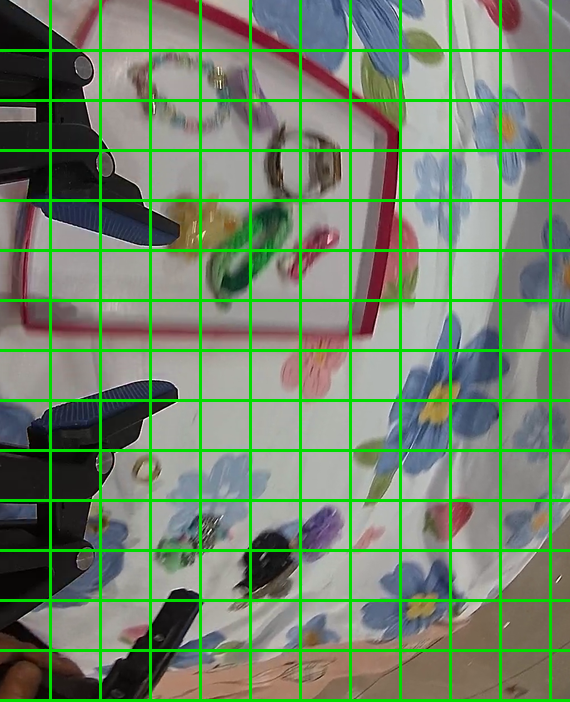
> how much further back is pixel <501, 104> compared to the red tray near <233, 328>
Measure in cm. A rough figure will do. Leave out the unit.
8
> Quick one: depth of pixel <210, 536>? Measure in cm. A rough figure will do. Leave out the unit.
31
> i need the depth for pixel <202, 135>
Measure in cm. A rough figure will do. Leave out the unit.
19
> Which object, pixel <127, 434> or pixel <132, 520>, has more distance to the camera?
pixel <132, 520>
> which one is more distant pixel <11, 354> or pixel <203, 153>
pixel <203, 153>
